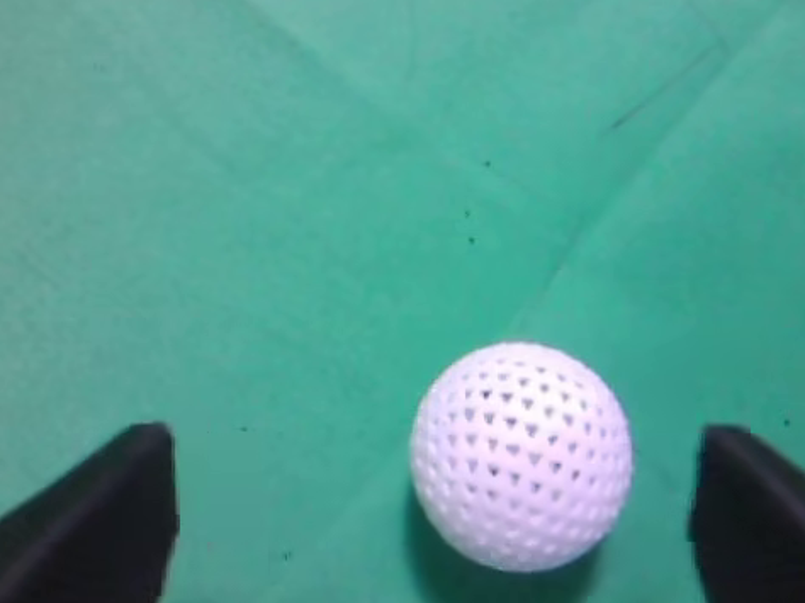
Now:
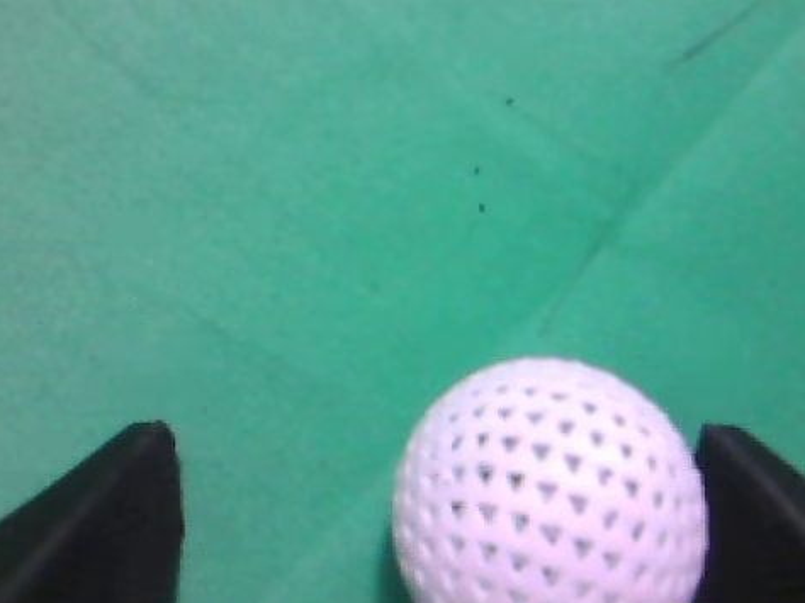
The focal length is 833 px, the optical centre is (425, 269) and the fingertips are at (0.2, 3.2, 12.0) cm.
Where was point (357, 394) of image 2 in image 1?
[385, 379]
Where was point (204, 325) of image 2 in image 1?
[274, 334]
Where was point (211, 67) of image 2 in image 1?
[274, 150]
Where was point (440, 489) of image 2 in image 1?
[440, 428]
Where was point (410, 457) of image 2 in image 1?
[421, 412]
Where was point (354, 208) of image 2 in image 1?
[379, 244]
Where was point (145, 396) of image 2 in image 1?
[231, 388]
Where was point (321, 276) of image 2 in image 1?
[357, 294]
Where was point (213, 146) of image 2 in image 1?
[277, 205]
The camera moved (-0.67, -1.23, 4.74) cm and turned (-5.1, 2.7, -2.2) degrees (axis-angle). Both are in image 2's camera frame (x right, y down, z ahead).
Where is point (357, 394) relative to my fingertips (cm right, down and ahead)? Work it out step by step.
Same point in image 1: (385, 379)
Lens distortion: small
With the camera's turn undone = (385, 379) rotated by (5.1, -2.7, 2.2) degrees = (343, 302)
Parallax in y = 302 − 394 = -92 px
Pixels from centre = 302 − 269 = 33 px
Depth = (focal length × move down − pixels from centre × move ahead) ÷ parallax = (833 × (-1.23) − 33 × 4.74) ÷ (-92) = (-1024.59 − 156.42) ÷ (-92) = -1181.01 ÷ (-92) = 12.8 cm
Right of the camera = (x − centre x) × depth ÷ focal length = (357 − 425) × 12.8 ÷ 833 = -1.0 cm
Down from the camera = (y − centre y) × depth ÷ focal length = (394 − 269) × 12.8 ÷ 833 = 1.9 cm
Offset = (right, down, depth) − fingertips = (-1.0, 1.9, 12.8) − (0.2, 3.2, 12.0) = (-1.2, -1.3, 0.8) cm
Would closing now pinch that exact spot? maybe
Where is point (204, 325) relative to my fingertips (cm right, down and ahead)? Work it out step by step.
Same point in image 1: (274, 334)
Lens distortion: small
With the camera's turn undone = (274, 334) rotated by (5.1, -2.7, 2.2) degrees = (233, 253)
Parallax in y = 253 − 325 = -72 px
Pixels from centre = 253 − 269 = -16 px
Depth = (focal length × move down − pixels from centre × move ahead) ÷ parallax = (833 × (-1.23) − (-16) × 4.74) ÷ (-72) = (-1024.59 − (-75.84)) ÷ (-72) = -948.75 ÷ (-72) = 13.2 cm
Right of the camera = (x − centre x) × depth ÷ focal length = (204 − 425) × 13.2 ÷ 833 = -3.5 cm
Down from the camera = (y − centre y) × depth ÷ focal length = (325 − 269) × 13.2 ÷ 833 = 0.9 cm
Offset = (right, down, depth) − fingertips = (-3.5, 0.9, 13.2) − (0.2, 3.2, 12.0) = (-3.7, -2.3, 1.2) cm
Would closing now pinch that exact spot? no
